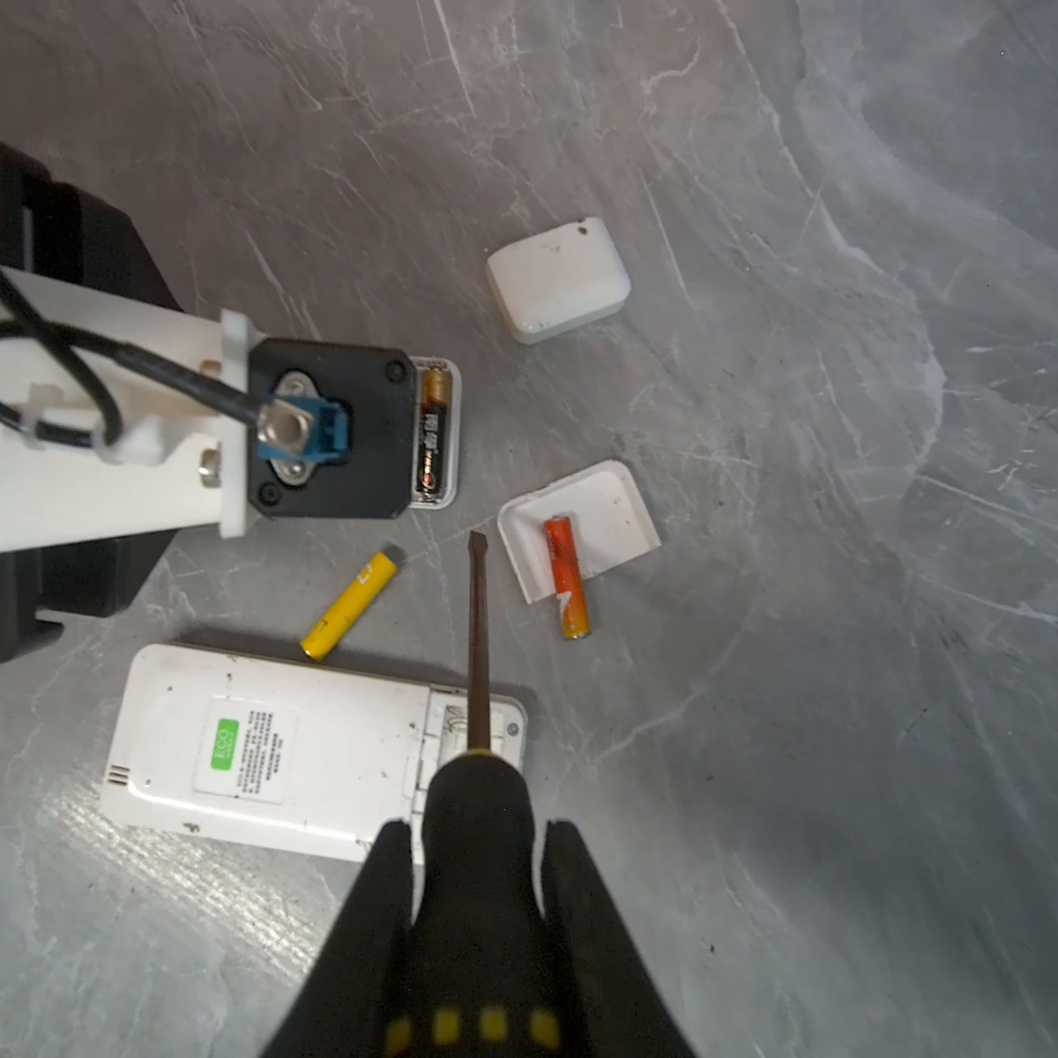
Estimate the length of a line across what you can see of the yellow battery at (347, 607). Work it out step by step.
Actual size ≈ 4.3 cm
Opposite edges: (308, 654), (389, 559)
Size in the image = √((389 - 308)² + (654 - 559)²) = 125 px
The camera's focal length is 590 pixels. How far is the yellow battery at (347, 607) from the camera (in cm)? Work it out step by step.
Distance = focal length × actual size / size in the image = 590 × 4.3 / 125 = 20.3 cm
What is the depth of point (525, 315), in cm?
24.2
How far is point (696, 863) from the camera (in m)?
0.213
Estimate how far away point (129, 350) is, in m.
0.090
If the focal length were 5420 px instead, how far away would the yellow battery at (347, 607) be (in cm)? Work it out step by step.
Distance = focal length × actual size / size in the image = 5420 × 4.3 / 125 = 186.4 cm
